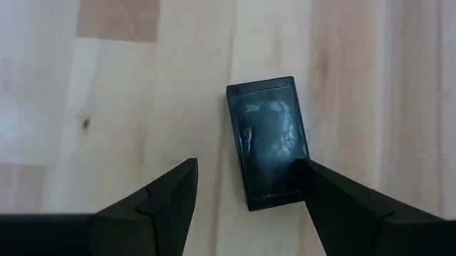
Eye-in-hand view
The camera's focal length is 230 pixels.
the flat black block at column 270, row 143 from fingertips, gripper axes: 8 millimetres to the right / 14 millimetres up / 2 millimetres back
